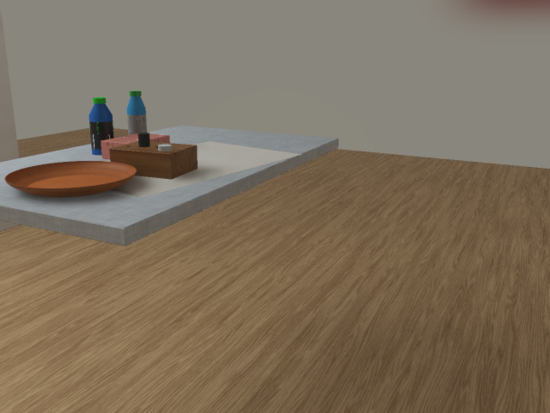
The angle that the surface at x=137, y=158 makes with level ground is 90 deg.
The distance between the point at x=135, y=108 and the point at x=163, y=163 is 0.37 metres.
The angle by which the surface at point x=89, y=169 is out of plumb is 61 deg.
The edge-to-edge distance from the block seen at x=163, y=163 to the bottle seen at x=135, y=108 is 0.19 metres.
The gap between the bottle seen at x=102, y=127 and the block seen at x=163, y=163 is 0.14 metres.
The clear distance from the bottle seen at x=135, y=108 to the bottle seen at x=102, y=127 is 0.06 metres.
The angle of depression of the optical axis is 16 deg.
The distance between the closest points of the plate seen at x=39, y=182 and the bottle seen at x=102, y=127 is 0.20 metres.
